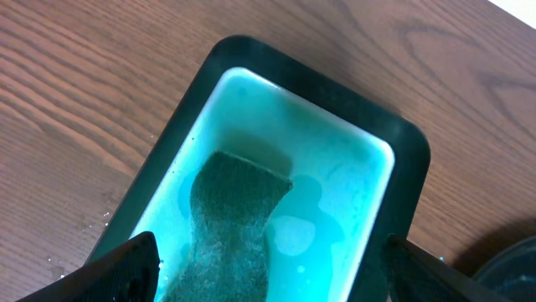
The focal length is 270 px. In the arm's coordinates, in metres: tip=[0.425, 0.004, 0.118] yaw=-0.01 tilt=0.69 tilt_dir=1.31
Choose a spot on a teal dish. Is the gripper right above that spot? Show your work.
Teal dish: at (263, 110)
Where the gripper would land: (240, 228)
Offset right in the picture ≈ 0.019 m
Offset up in the picture ≈ 0.095 m
Picture right, in the arm's axes = (cos(yaw), sin(yaw)) = (cos(-0.01), sin(-0.01)) = (1.000, -0.010)
Picture up, in the arm's axes = (-sin(yaw), cos(yaw)) = (0.010, 1.000)
Move = offset right × picture right + offset up × picture up = 0.019 × (1.000, -0.010) + 0.095 × (0.010, 1.000) = (0.020, 0.095) m
Goal = tip + move = (0.425, 0.004) + (0.020, 0.095) = (0.445, 0.099) m
Length of the move = √(0.020² + 0.095²) = 0.097 m
Lined up (within 0.02 m)? 0.097 ≥ 0.02, so no
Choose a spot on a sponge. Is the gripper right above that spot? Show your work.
Sponge: at (239, 191)
Where the gripper would land: (240, 228)
Offset right in the picture ≈ -0.001 m
Offset up in the picture ≈ 0.025 m
Picture right, in the arm's axes = (cos(yaw), sin(yaw)) = (cos(-0.01), sin(-0.01)) = (1.000, -0.010)
Picture up, in the arm's axes = (-sin(yaw), cos(yaw)) = (0.010, 1.000)
Move = offset right × picture right + offset up × picture up = -0.001 × (1.000, -0.010) + 0.025 × (0.010, 1.000) = (-0.001, 0.025) m
Goal = tip + move = (0.425, 0.004) + (-0.001, 0.025) = (0.424, 0.029) m
Length of the move = √((-0.001)² + 0.025²) = 0.025 m
Lined up (within 0.02 m)? 0.025 ≥ 0.02, so no
